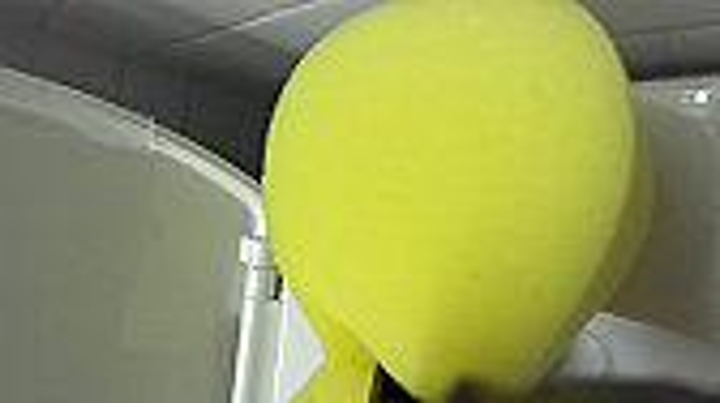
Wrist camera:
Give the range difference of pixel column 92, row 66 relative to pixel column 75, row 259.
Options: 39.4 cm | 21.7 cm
21.7 cm
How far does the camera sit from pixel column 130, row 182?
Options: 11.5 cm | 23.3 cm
23.3 cm
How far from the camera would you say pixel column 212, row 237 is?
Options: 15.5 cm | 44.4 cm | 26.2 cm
26.2 cm
